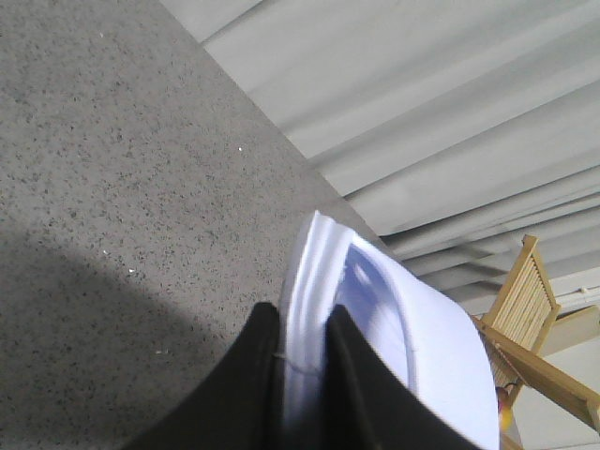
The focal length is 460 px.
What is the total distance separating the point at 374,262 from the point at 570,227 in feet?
3.319

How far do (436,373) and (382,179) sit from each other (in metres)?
0.722

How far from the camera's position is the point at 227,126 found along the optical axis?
0.540m

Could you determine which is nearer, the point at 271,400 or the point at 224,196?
the point at 271,400

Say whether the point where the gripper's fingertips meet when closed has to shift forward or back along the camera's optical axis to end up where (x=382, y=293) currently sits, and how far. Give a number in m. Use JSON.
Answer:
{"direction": "forward", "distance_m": 0.032}

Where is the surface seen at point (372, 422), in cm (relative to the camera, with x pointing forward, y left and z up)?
(6.8, -1.0, -3.1)

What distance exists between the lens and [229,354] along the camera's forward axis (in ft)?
0.283

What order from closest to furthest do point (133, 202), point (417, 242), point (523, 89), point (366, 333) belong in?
point (366, 333) → point (133, 202) → point (523, 89) → point (417, 242)

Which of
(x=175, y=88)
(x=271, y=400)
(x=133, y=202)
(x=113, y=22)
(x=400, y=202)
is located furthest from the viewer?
(x=400, y=202)

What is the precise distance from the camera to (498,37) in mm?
578

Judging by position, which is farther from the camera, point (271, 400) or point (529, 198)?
point (529, 198)

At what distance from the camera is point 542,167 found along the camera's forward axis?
0.798 meters

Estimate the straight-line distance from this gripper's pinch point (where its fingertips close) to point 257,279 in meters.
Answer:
0.374

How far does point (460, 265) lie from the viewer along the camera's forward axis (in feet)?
3.723

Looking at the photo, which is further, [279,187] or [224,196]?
[279,187]

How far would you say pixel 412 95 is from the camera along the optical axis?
632 mm

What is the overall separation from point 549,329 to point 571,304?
6.18 inches

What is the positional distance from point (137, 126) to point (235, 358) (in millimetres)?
352

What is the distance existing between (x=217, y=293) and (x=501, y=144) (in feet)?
1.813

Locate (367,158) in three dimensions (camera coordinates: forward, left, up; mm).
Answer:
(751, -108, 77)

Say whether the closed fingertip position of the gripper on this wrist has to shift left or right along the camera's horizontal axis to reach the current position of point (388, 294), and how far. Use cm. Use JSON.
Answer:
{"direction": "right", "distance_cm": 2.8}

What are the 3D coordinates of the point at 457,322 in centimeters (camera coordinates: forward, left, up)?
(16.0, -5.4, -4.0)

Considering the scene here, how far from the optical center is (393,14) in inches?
22.68

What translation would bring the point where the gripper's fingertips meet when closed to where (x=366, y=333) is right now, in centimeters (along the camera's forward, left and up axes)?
(3.1, -2.1, -0.7)

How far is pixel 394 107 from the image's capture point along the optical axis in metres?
0.648

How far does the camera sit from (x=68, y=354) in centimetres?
27.5

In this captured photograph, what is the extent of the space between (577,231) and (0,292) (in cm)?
106.8
